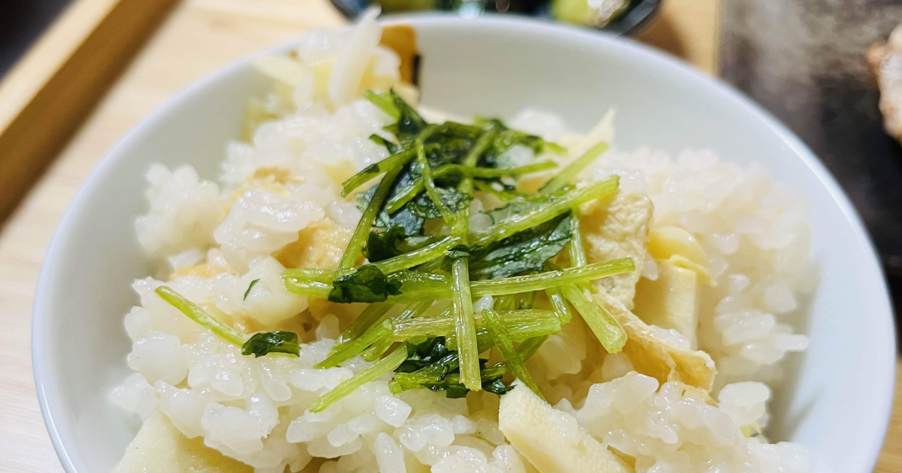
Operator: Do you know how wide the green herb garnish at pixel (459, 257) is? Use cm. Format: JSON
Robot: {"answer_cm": 5.1}
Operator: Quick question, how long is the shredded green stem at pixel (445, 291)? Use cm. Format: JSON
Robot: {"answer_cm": 5.0}
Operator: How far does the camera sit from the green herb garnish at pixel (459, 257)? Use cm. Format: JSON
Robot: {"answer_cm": 11.4}
